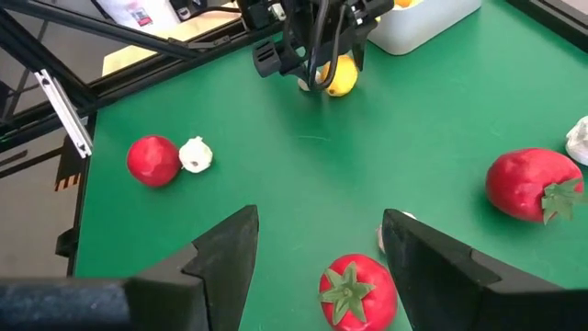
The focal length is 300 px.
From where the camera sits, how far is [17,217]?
1.696m

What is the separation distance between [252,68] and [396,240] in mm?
482

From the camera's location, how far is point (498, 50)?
0.410 meters

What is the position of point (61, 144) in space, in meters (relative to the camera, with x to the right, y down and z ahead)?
(-1.559, -0.151, 1.965)

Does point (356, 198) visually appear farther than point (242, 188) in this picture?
No

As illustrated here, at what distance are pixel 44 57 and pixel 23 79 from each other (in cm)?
303.3

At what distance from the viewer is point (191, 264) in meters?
0.063

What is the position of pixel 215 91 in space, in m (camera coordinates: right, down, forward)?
(-0.136, -0.131, 0.512)

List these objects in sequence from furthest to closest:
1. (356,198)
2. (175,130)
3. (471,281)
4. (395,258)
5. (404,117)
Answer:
1. (175,130)
2. (404,117)
3. (356,198)
4. (395,258)
5. (471,281)

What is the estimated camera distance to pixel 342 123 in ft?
1.344

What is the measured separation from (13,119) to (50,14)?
29.2cm

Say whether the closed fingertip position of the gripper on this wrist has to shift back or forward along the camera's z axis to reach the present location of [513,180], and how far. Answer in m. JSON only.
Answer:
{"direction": "forward", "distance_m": 0.152}

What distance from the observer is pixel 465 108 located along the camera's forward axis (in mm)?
374

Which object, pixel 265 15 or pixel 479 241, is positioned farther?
pixel 265 15

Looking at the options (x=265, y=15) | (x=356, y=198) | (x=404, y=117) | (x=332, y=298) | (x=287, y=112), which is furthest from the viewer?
(x=265, y=15)

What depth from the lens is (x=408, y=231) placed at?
0.283 ft

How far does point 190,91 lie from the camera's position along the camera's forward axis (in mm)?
529

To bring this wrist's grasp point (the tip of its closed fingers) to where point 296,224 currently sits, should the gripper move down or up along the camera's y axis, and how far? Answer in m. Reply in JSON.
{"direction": "down", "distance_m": 0.048}

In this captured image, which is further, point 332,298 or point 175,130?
point 175,130

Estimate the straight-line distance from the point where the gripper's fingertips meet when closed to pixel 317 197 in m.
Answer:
0.253

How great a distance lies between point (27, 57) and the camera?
46.9 centimetres

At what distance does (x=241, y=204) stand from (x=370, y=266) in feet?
0.621

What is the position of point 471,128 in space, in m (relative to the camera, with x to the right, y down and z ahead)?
(0.214, -0.047, 0.358)

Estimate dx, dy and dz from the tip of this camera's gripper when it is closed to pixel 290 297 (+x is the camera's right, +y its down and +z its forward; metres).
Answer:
(-0.015, 0.116, 0.199)

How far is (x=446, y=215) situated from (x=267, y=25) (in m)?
0.446

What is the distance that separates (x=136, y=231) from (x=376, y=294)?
32.3 centimetres

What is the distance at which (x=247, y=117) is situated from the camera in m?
0.461
